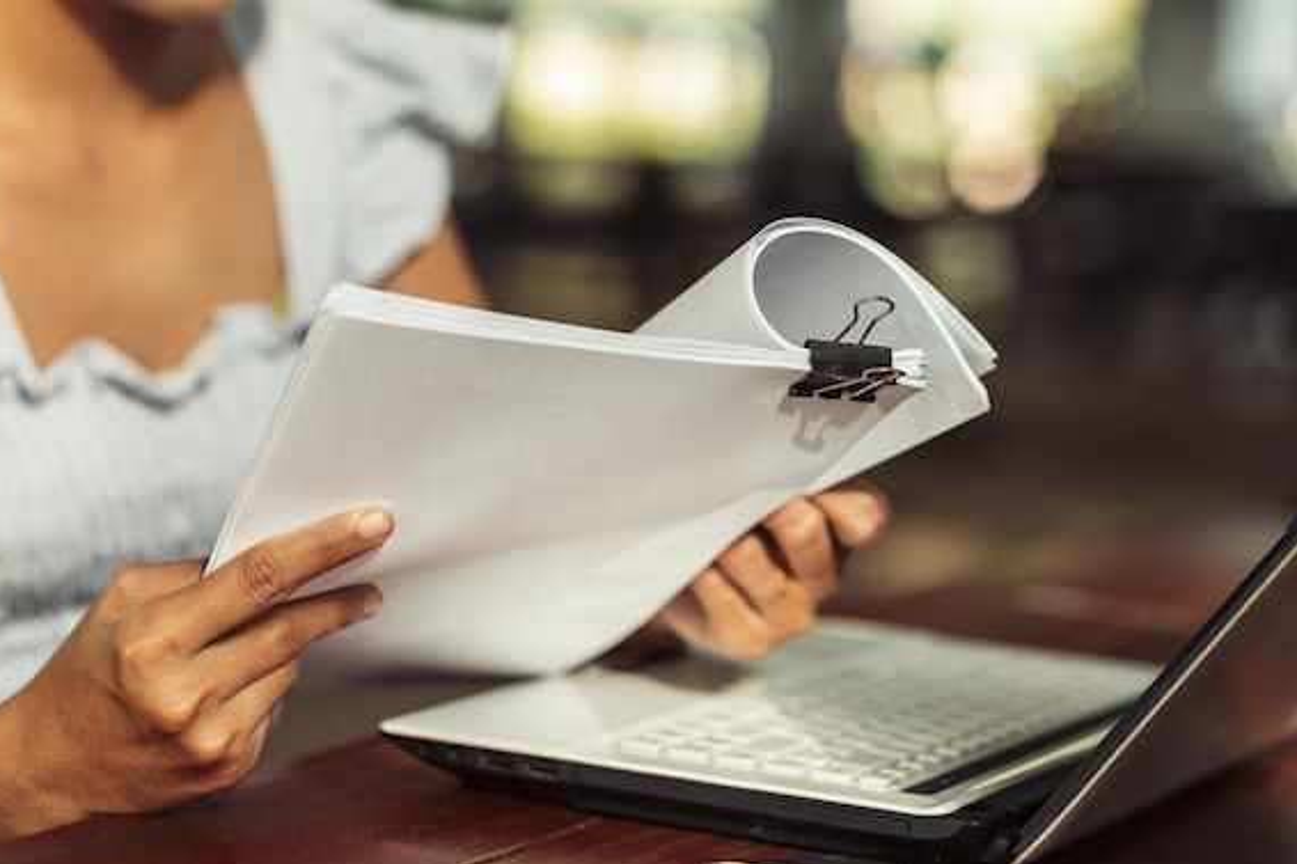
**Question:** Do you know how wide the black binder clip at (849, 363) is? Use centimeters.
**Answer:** Around 3 cm across.

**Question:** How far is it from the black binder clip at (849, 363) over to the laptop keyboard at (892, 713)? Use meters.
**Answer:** About 0.22 m, straight-line.

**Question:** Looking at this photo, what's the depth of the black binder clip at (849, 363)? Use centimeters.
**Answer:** That's 108 cm.

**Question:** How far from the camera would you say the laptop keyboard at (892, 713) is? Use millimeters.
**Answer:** 1242 mm from the camera.

